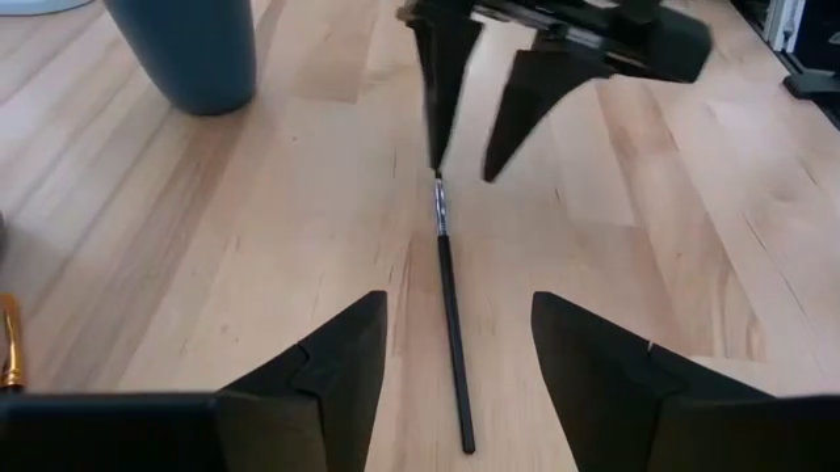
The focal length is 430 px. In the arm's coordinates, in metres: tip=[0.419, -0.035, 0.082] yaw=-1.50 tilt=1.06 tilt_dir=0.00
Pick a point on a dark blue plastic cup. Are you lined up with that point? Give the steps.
Dark blue plastic cup: pixel (188, 34)
Where the gripper would land if lowered vertically: (426, 420)
Gap right in the picture ≈ -0.132 m
Gap up in the picture ≈ 0.170 m
Picture right, in the arm's axes = (cos(yaw), sin(yaw)) = (cos(-1.50), sin(-1.50)) = (0.071, -0.997)
Picture up, in the arm's axes = (-sin(yaw), cos(yaw)) = (0.997, 0.071)
Move = gap right × picture right + gap up × picture up = -0.132 × (0.071, -0.997) + 0.170 × (0.997, 0.071) = (0.160, 0.144) m
New position = tip + move = (0.419, -0.035) + (0.160, 0.144) = (0.579, 0.109) m
Length of the move = √(0.160² + 0.144²) = 0.215 m
Lined up (within 0.02 m)? 0.215 ≥ 0.02, so no
